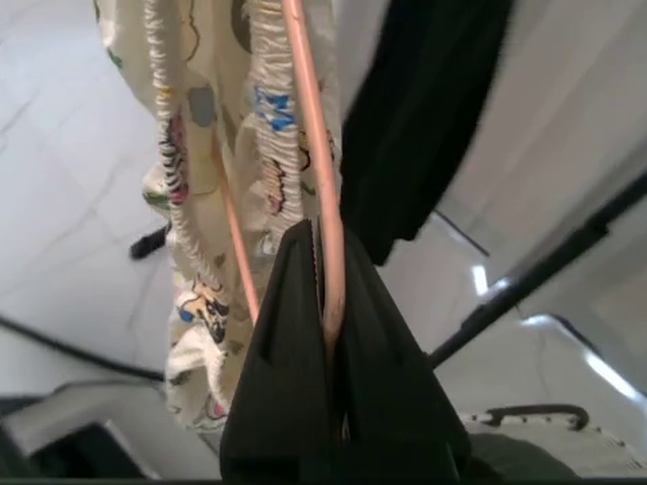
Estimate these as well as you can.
camera-to-spot at pixel column 426, row 243 distance (metres):
1.46
range to the spot at pixel column 151, row 248 (metres):
1.16
depth of the spot at pixel column 498, row 255 (metres):
1.39
nearer the camera, the spot at pixel column 65, row 365 or the spot at pixel column 525, row 359:
spot at pixel column 65, row 365
